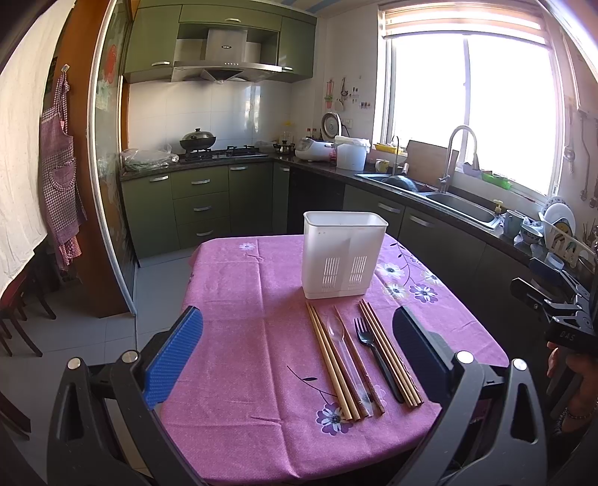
depth of the white slotted utensil holder seen at (344, 254)
A rough figure will do.

392 millimetres

Tell me the distance from the viewpoint to the wok seen at (197, 142). A rough figure will do.

1621 millimetres

What's the distance to the black plastic fork seen at (374, 351) from the camera position? A rough figure will do.

324 millimetres

Please tell me the depth of the purple flowered tablecloth seen at (243, 336) as seen from the camera. A rough figure will do.

344 millimetres

how far is it the purple flowered tablecloth seen at (243, 336) to the surface at (333, 426)
A rough figure will do.

199 millimetres

Depth comparison between the surface at (333, 426) and the surface at (457, 230): which is farther?

the surface at (457, 230)

